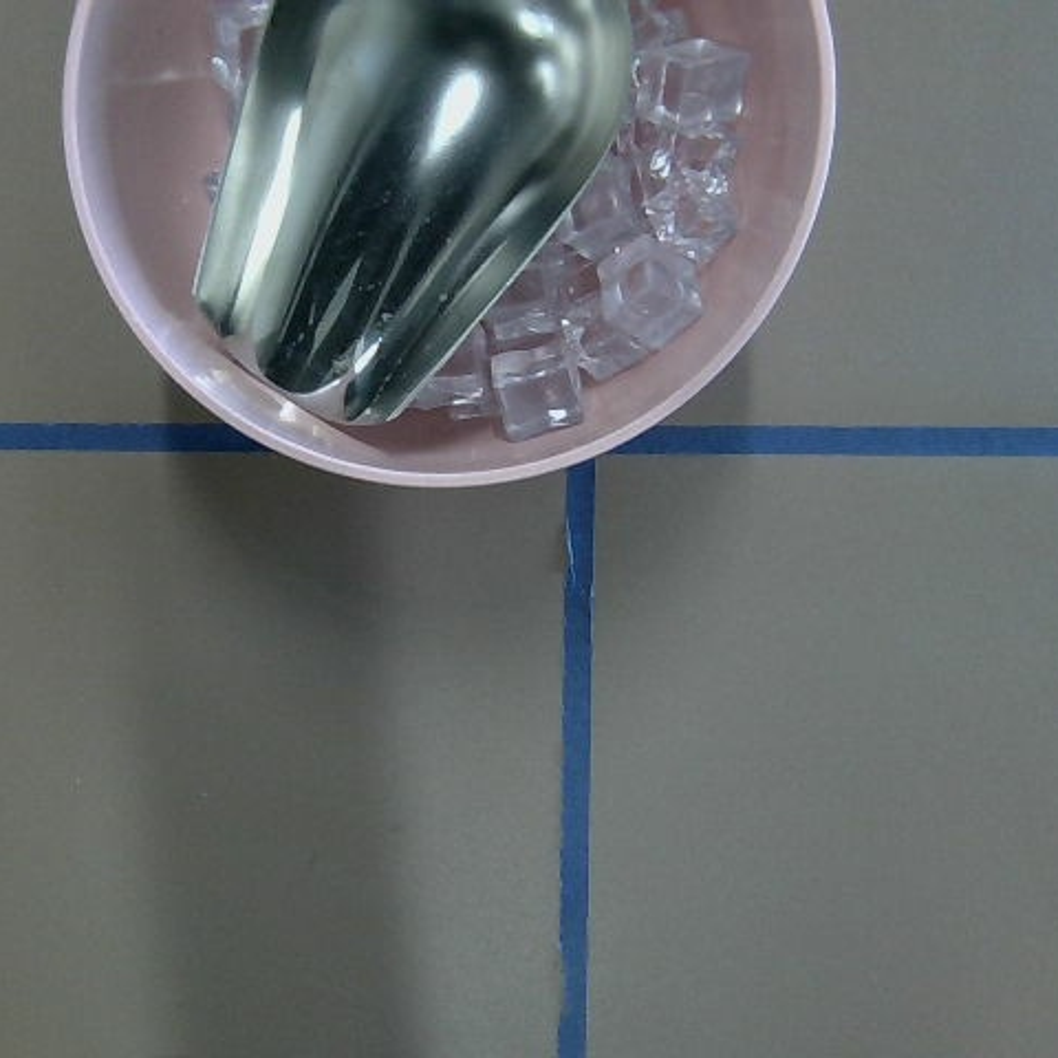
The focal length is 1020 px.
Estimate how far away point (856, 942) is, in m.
0.356
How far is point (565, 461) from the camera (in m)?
0.266
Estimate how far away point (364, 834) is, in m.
0.365
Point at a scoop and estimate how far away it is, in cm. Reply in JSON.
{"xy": [415, 142], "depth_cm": 28.3}
